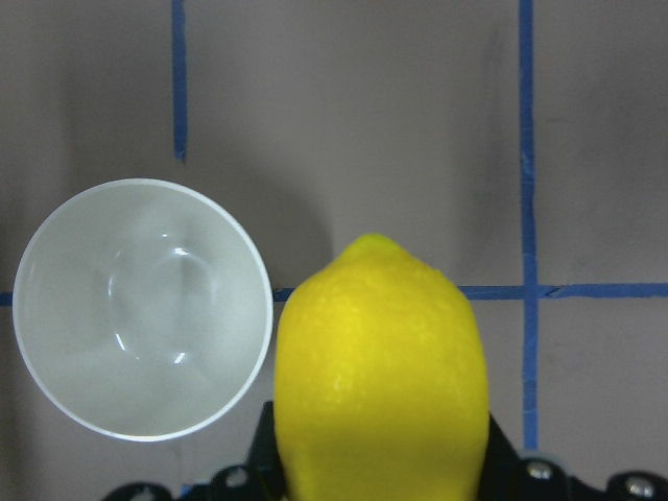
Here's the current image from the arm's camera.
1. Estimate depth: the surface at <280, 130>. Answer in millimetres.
343
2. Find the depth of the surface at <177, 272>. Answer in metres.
0.349
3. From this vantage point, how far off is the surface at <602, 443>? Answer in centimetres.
34.3
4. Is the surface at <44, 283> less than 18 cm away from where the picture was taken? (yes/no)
No.
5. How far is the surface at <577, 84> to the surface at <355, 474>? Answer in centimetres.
31.6
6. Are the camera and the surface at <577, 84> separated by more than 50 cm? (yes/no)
No.
